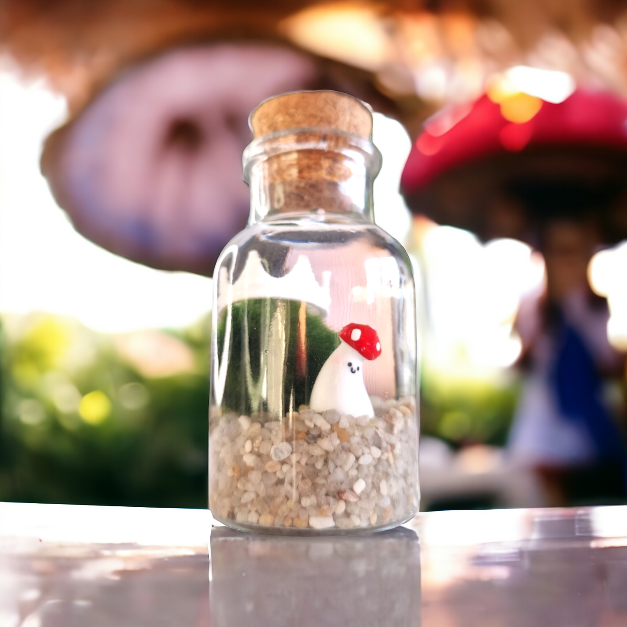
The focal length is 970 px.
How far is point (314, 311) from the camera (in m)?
0.202
